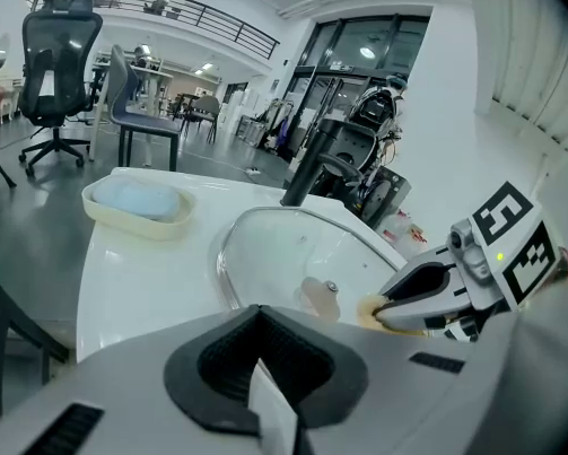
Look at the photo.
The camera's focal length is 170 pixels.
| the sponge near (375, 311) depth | 172 mm |
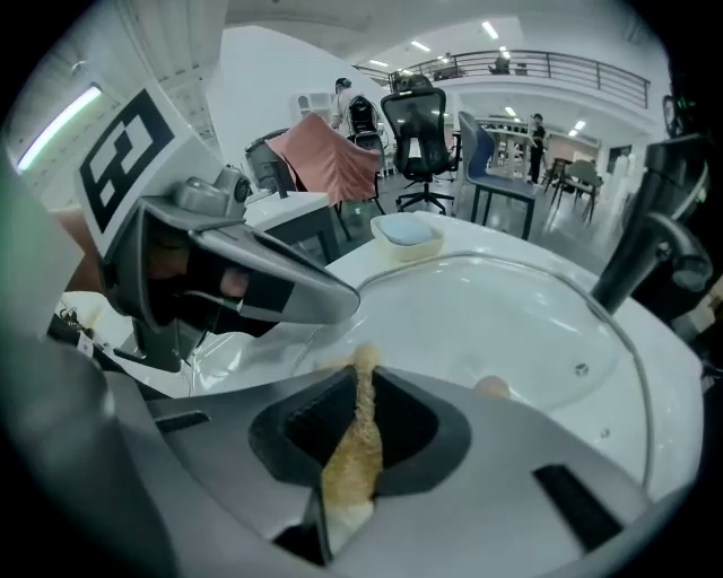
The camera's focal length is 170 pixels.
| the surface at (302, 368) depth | 117 mm |
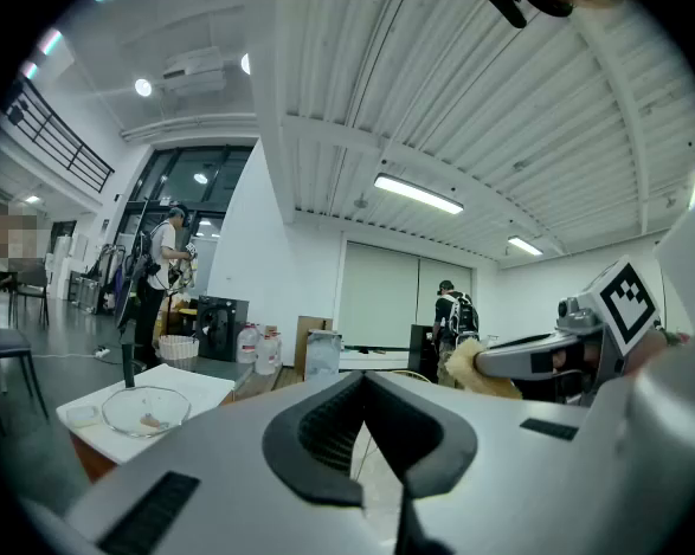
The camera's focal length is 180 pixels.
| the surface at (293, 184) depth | 2400 mm |
